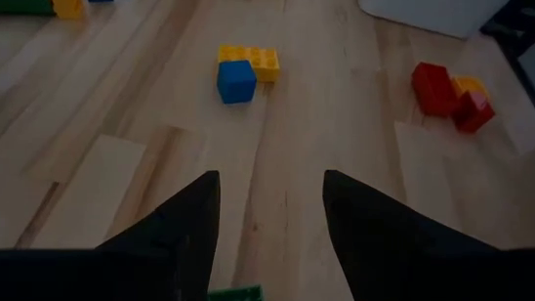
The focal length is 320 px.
(1) For horizontal centring in the photo, must the red block at (436, 98) travel left or right?
Solution: Left.
(2) With an aperture of 1 inch, is the gripper too narrow for the red block at (436, 98)? (Y/N)
Solution: Y.
(3) Right or left? Which way must the yellow block at (465, 83) be moved for it to appear horizontally centred in the photo?
Solution: Left.
